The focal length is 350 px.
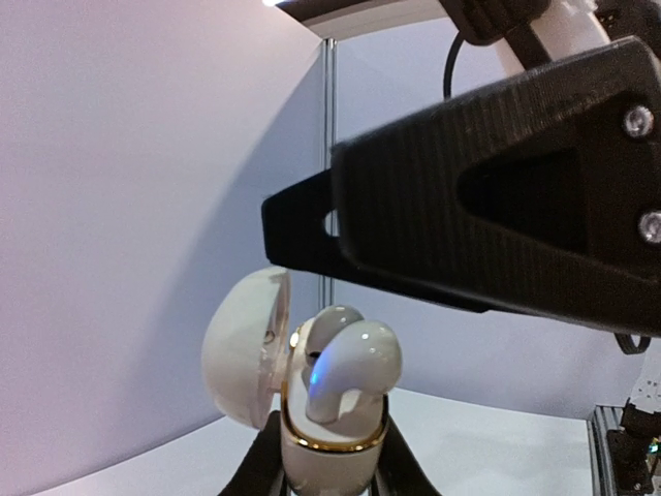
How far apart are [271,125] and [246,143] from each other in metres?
0.093

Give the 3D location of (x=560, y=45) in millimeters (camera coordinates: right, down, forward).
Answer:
(74, -62, 82)

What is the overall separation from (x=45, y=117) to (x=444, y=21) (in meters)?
0.880

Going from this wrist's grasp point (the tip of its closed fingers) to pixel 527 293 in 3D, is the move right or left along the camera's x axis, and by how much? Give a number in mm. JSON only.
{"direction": "right", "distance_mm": 28}

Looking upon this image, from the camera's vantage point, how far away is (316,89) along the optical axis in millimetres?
907

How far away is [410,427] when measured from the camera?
62.9 centimetres

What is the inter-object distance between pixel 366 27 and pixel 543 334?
245.2 centimetres

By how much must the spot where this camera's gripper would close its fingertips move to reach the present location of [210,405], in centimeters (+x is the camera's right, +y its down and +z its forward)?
(-24.0, 28.1, 54.8)

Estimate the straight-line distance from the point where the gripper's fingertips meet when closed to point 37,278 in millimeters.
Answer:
484

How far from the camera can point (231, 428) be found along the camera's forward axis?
61.4 centimetres

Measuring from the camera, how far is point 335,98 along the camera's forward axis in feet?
3.063

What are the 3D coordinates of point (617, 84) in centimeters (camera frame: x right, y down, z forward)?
(5.1, -2.8, 4.3)

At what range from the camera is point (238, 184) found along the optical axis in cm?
69.3

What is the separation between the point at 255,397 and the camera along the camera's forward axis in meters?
0.065

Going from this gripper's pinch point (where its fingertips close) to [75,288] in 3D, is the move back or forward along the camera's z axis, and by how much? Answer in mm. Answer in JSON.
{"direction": "forward", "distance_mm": 326}

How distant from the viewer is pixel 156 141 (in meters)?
0.522

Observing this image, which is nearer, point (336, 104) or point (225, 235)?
point (225, 235)

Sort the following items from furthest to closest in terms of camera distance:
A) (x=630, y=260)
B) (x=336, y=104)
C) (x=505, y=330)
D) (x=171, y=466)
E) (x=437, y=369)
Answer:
(x=336, y=104) > (x=437, y=369) > (x=505, y=330) > (x=171, y=466) > (x=630, y=260)

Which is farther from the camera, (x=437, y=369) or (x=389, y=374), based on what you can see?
(x=437, y=369)

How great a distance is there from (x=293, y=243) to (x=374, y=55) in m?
0.944

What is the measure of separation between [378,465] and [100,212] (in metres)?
0.525

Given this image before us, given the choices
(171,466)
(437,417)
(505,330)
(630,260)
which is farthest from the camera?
(505,330)

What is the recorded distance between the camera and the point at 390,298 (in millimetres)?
875

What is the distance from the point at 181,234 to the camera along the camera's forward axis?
1.913ft

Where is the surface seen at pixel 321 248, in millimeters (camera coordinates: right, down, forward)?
(-1, 1, 77)

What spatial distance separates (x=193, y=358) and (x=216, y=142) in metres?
0.414

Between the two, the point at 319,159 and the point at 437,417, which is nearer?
the point at 437,417
